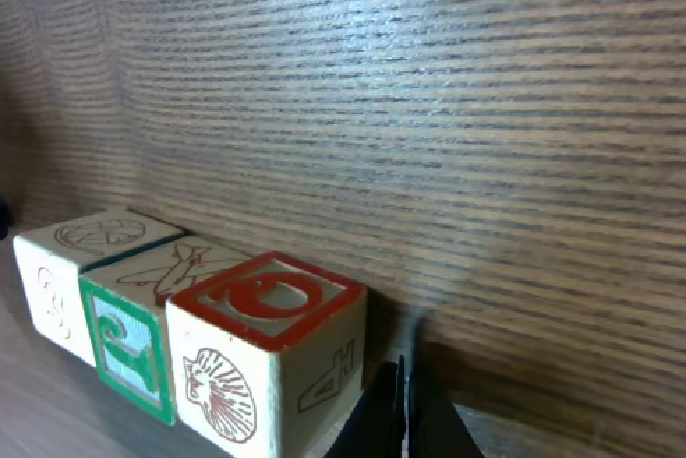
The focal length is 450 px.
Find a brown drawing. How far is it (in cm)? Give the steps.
Position in the image: (219, 391)
Endpoints: (192, 360), (252, 432)
Size in pixels = √((252 - 192)² + (432 - 360)²) = 94 px
Physical size ≈ 1.8 cm
Depth = focal length · physical size / size in pixels = 450 · 1.8 / 94 = 8.6 cm
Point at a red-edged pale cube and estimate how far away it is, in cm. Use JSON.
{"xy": [268, 321], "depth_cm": 8.5}
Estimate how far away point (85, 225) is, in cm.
12.4
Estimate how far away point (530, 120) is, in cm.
7.3
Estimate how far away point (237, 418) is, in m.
0.09
